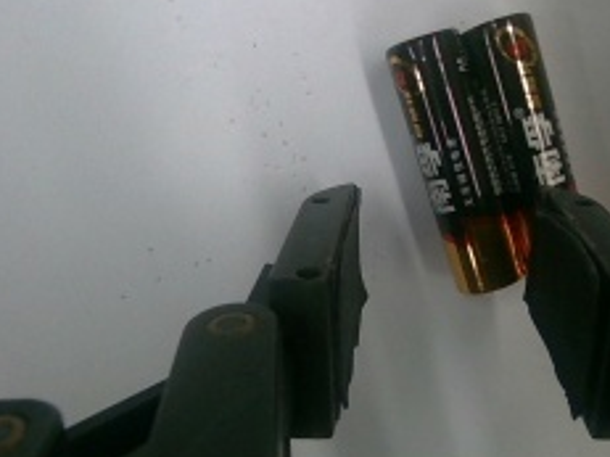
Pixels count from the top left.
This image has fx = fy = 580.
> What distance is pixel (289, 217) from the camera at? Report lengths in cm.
About 11.7cm.
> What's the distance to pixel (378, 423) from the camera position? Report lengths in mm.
About 124mm.
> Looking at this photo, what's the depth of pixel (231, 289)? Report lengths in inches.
About 4.7in.
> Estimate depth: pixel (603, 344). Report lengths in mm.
About 69mm.
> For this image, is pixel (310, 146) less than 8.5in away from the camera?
Yes.
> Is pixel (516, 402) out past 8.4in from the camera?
No.
